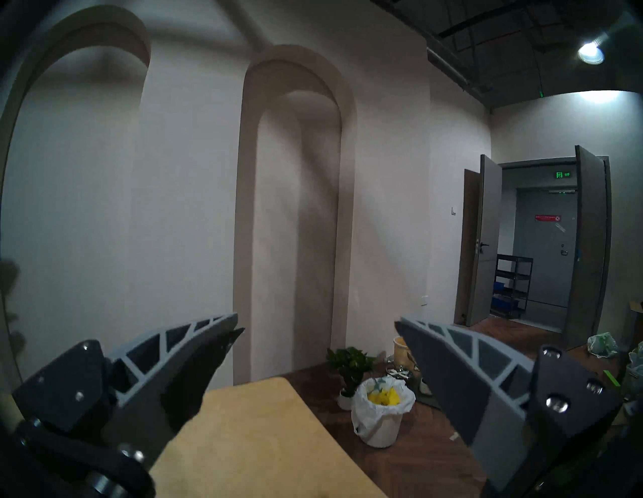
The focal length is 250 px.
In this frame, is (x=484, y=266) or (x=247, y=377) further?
(x=484, y=266)

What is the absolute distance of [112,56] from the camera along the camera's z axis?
1017mm

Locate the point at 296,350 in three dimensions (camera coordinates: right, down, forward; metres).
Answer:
(-0.157, 0.757, 1.775)

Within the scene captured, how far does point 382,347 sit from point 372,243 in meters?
0.872

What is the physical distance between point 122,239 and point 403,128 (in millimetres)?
2154

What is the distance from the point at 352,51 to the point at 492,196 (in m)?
2.711

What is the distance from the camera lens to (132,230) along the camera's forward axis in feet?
3.450

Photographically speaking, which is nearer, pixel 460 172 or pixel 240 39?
pixel 240 39

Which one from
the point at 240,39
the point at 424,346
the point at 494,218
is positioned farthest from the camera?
the point at 494,218

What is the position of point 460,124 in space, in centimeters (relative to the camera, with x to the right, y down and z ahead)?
(189.3, -164.5, 297.6)

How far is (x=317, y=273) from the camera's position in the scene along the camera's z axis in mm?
1834

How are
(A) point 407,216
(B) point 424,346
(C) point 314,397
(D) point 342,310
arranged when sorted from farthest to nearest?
1. (A) point 407,216
2. (D) point 342,310
3. (C) point 314,397
4. (B) point 424,346

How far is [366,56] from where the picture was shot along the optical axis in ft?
5.667

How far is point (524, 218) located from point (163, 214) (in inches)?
191.52

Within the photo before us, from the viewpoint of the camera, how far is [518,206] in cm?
369.3

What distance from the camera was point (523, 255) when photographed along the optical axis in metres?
3.565

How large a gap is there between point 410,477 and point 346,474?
1.106m

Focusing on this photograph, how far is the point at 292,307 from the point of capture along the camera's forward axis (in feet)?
5.692

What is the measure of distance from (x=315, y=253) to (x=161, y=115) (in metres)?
1.260

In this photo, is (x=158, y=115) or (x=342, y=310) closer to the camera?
(x=158, y=115)

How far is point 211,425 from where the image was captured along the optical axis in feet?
1.008

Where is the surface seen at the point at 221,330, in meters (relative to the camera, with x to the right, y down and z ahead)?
(-0.037, 0.032, 0.092)

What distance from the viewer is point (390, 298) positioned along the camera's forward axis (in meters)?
1.980
